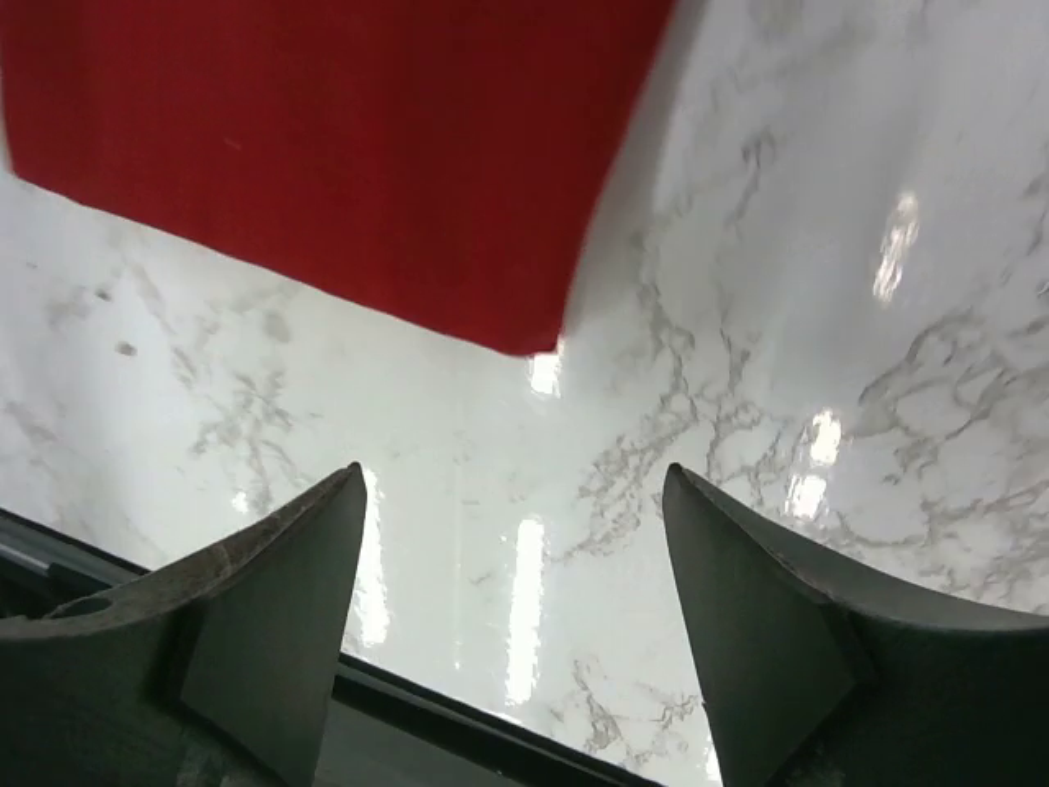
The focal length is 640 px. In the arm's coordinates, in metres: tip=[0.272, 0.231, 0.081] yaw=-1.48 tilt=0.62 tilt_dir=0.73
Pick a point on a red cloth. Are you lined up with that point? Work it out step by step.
Red cloth: at (402, 154)
Spot straight below the gripper: (596, 388)
Error right in the picture ≈ -0.055 m
Error up in the picture ≈ 0.070 m
Picture right, in the arm's axes = (cos(yaw), sin(yaw)) = (cos(-1.48), sin(-1.48)) = (0.091, -0.996)
Picture up, in the arm's axes = (-sin(yaw), cos(yaw)) = (0.996, 0.091)
Move = error right · picture right + error up · picture up = -0.055 · (0.091, -0.996) + 0.070 · (0.996, 0.091) = (0.065, 0.061) m
Goal = tip + move = (0.272, 0.231) + (0.065, 0.061) = (0.337, 0.292) m
Distance to move = √(0.065² + 0.061²) = 0.089 m
Lined up (within 0.02 m)? 0.089 ≥ 0.02, so no
